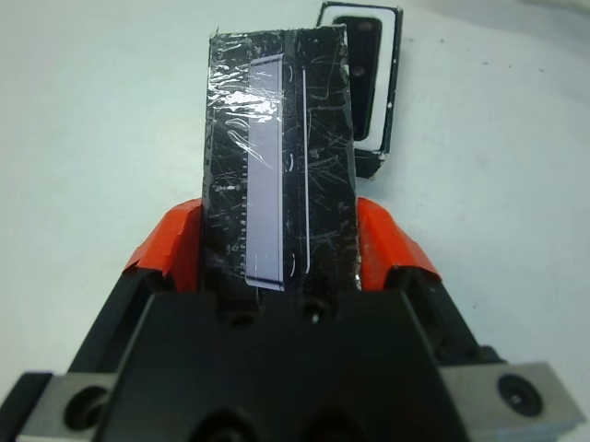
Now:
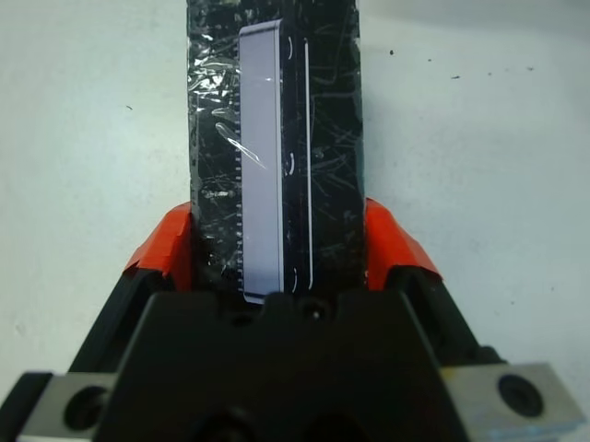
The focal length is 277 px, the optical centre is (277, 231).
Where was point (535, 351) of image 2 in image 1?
[486, 222]
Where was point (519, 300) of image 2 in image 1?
[480, 188]
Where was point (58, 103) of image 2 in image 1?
[224, 29]
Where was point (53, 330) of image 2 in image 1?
[180, 131]
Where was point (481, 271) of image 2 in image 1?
[456, 165]
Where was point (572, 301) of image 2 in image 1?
[522, 201]
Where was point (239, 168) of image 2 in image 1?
moved
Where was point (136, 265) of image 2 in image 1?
on the gripper
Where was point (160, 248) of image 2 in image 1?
on the gripper
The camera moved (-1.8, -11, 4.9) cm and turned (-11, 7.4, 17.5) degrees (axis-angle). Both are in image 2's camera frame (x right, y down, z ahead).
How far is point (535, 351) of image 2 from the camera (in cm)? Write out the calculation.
Match in image 1: (486, 222)
Lens distortion: too large to triangulate
Estimated depth: about 10.4 cm
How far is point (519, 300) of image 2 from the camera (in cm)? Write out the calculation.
Match in image 1: (480, 188)
Lens distortion: small
Without the rotation = (480, 188) rotated by (11, -7.4, -17.5) degrees = (412, 83)
Parallax in y = 83 - 300 = -217 px
Pixels from centre = 83 - 231 = -148 px
Depth = (focal length * move down - pixels from centre * move ahead) / parallax = (277 * (-11) - (-148) * 4.9) / (-217) = (-3047 - (-725.2)) / (-217) = -2321.8 / (-217) = 10.7 cm
